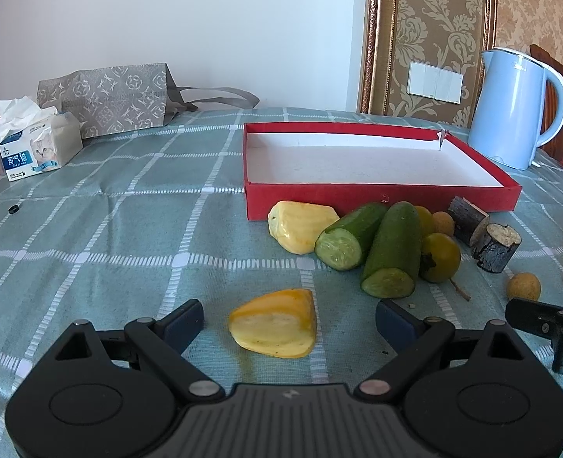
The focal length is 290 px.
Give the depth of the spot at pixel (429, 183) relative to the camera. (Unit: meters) 0.313 meters, roughly.
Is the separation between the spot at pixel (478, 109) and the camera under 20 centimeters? no
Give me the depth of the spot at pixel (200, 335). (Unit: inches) I'd estimate 5.9 inches.
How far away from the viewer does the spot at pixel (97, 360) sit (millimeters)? The depth is 64 millimeters.
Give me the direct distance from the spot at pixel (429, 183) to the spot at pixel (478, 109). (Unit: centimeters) Around 31.9 centimeters.
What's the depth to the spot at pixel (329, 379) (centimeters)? Looks like 13.0 centimeters.
